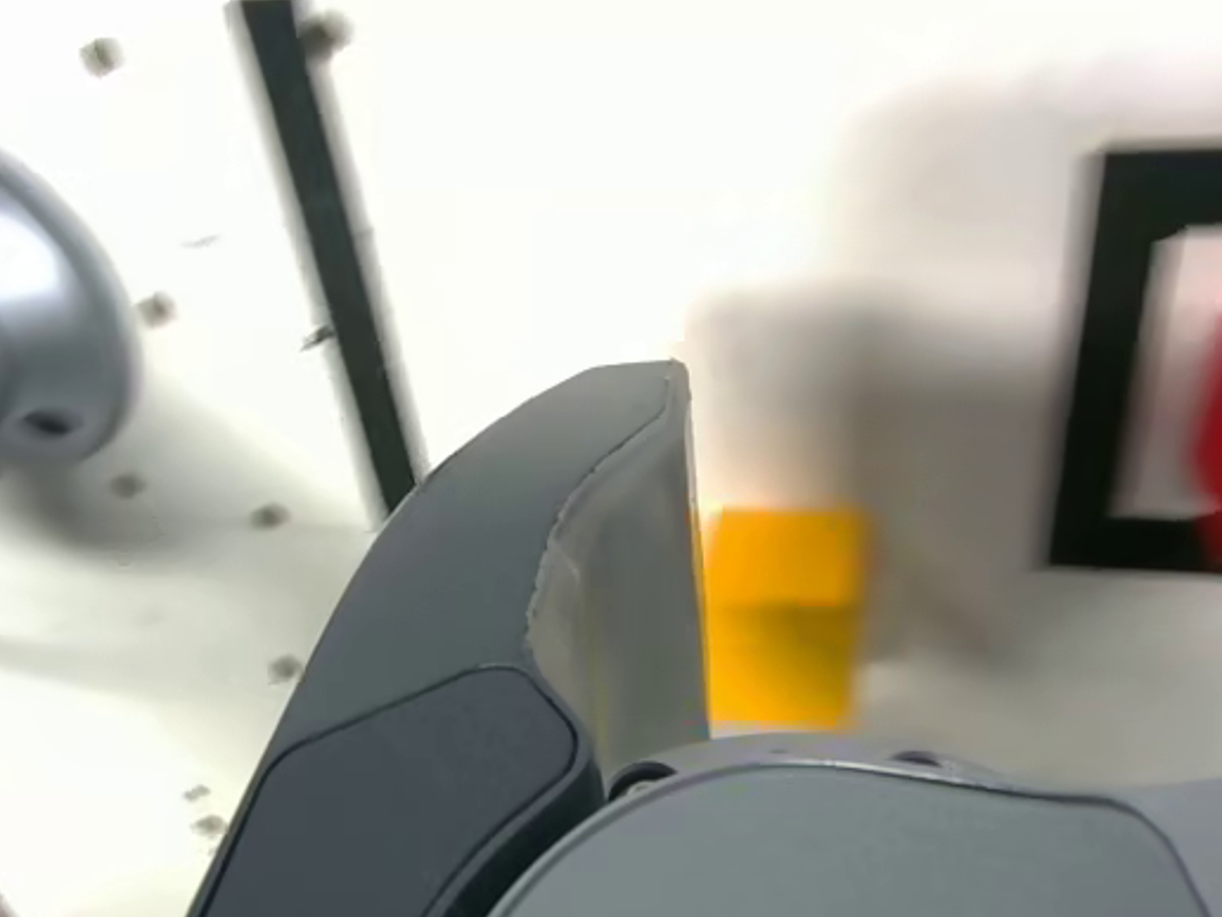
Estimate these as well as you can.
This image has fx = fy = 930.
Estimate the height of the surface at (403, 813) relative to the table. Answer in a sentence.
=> Measured up from the table, the surface at (403, 813) is at 170 millimetres.
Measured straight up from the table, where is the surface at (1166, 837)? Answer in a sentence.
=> Measured up from the table, the surface at (1166, 837) is at 167 millimetres.
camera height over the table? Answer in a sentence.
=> The lens's height over the table is 209 millimetres.
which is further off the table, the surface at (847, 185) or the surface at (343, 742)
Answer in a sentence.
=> The one that's higher is the surface at (343, 742).
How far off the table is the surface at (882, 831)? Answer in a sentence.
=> The surface at (882, 831) is 169 millimetres above the table.
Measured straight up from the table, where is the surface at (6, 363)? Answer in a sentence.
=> Measured up from the table, the surface at (6, 363) is at 23 millimetres.
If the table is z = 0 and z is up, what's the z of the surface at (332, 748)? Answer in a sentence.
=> Relative to the table, the height of the surface at (332, 748) is 165 millimetres.
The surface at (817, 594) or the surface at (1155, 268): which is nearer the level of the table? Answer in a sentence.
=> The one that's lower is the surface at (1155, 268).
